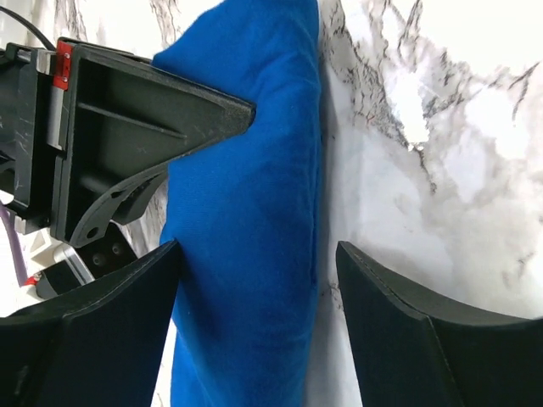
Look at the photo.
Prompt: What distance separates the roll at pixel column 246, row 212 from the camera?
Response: Roughly 131 millimeters.

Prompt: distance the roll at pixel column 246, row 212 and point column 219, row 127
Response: Around 39 millimeters, point to point.

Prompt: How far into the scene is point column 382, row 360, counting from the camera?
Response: Roughly 92 millimeters from the viewpoint.

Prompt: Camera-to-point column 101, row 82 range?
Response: Estimated at 150 millimeters.

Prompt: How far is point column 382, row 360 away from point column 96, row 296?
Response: Straight line: 79 millimeters.

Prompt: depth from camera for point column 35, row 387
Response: Roughly 62 millimeters from the viewpoint.

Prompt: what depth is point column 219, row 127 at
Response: 140 millimeters, roughly.

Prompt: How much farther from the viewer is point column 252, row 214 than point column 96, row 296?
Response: Approximately 45 millimeters.

